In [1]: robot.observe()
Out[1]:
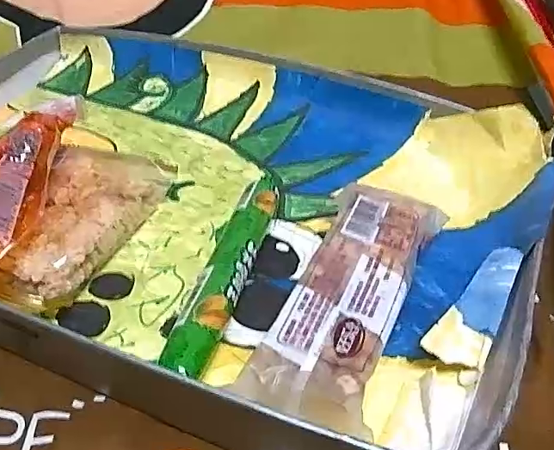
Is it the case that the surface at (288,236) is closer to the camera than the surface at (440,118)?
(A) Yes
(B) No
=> (A) Yes
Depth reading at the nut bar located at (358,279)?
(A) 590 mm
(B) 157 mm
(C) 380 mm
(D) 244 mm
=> (D) 244 mm
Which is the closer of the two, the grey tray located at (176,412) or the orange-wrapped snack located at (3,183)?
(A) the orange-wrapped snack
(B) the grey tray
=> (B) the grey tray
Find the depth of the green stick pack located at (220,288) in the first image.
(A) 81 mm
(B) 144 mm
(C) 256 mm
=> (C) 256 mm
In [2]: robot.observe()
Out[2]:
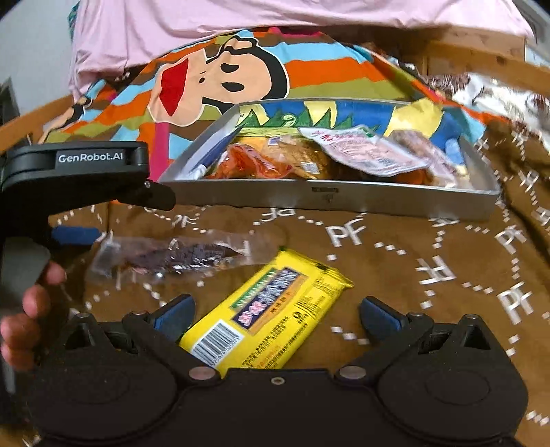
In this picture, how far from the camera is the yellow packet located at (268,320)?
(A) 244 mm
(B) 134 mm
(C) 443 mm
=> (B) 134 mm
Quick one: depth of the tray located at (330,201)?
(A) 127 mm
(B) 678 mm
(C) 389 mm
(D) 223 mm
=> (D) 223 mm
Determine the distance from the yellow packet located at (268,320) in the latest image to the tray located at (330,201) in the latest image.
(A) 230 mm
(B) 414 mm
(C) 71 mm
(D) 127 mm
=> (D) 127 mm
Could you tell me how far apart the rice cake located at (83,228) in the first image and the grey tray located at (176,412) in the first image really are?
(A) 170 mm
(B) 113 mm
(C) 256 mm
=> (B) 113 mm
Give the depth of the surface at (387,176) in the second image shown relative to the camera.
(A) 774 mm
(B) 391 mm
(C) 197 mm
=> (C) 197 mm
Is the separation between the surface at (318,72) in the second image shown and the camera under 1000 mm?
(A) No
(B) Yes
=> (B) Yes
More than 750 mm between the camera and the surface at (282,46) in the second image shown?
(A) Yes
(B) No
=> (B) No
